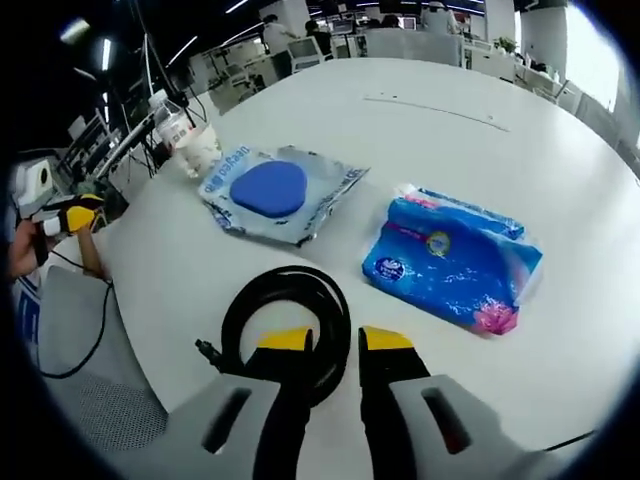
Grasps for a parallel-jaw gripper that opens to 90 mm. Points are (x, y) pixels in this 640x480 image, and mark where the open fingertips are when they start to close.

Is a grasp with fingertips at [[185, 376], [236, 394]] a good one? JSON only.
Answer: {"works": false, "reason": "misses"}

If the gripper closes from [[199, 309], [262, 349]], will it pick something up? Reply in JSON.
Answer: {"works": false, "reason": "slips"}

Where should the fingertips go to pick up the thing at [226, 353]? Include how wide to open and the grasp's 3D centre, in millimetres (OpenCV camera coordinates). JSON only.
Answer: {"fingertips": [[218, 297], [220, 393]], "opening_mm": 85, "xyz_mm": [-92, 90, 136]}

